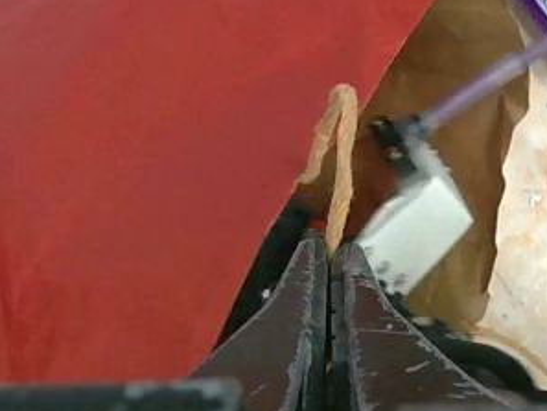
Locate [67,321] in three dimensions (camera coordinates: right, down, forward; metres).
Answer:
(-0.077, 0.043, 0.279)

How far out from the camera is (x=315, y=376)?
0.279 ft

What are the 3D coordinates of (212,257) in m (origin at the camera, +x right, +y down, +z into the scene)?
(-0.021, 0.018, 0.257)

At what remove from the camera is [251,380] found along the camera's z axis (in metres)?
0.081

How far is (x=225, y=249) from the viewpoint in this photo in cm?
25.5

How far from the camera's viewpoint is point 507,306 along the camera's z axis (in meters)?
0.416

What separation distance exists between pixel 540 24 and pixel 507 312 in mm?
183

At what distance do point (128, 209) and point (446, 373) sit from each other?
0.705 ft

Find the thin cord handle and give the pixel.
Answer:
(336,142)

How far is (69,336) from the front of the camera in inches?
10.93

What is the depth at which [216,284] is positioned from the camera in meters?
0.251

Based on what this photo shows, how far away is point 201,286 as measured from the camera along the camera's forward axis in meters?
0.254

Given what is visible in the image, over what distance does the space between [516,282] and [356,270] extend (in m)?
0.321

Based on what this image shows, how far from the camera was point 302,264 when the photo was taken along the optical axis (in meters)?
0.130
